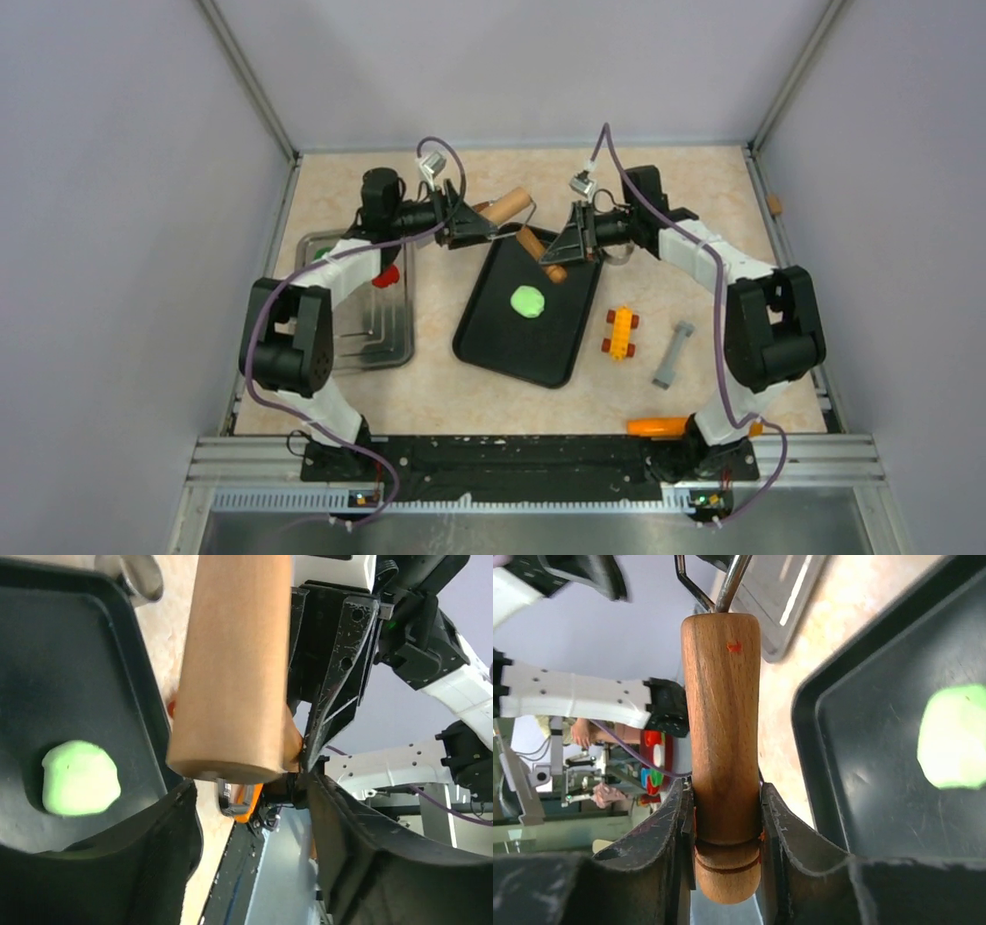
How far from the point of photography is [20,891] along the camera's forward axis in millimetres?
41

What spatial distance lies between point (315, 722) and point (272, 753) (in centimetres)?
14.3

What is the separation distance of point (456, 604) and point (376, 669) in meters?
0.208

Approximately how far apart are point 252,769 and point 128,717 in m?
0.303

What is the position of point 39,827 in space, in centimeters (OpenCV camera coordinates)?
(-16.3, 6.9, 26.6)

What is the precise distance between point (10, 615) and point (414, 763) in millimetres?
532

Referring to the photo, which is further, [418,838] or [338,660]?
[338,660]

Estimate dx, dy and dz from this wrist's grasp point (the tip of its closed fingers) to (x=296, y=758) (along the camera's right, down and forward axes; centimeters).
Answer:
(3.0, -0.7, 8.5)

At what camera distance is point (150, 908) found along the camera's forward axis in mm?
81

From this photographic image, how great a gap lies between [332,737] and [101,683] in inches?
9.21

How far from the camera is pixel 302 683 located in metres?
0.280

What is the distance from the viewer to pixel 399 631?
12.26 inches

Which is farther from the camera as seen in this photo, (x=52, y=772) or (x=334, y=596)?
(x=52, y=772)

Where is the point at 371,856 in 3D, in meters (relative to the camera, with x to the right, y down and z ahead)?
(0.028, 0.026, 0.073)

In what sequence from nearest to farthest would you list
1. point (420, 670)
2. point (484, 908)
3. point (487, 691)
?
point (484, 908)
point (420, 670)
point (487, 691)

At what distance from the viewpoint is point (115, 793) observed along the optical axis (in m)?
0.312

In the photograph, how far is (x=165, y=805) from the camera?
0.356 feet

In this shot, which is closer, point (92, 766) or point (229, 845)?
point (92, 766)

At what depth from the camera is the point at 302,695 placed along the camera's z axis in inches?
11.29

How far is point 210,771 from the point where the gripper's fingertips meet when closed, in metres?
0.050

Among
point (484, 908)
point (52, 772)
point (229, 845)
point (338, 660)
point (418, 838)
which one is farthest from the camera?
point (229, 845)

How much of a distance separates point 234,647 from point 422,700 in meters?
0.841

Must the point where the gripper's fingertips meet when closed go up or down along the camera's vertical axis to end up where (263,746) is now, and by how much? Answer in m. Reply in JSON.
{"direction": "up", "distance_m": 0.018}

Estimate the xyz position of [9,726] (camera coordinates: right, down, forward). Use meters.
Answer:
(-0.179, -0.010, 0.255)

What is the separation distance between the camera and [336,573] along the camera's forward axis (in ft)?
0.761

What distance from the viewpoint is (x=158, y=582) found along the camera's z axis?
0.399m

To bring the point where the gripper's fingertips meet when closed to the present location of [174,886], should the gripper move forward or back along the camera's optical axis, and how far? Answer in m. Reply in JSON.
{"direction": "back", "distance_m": 0.044}
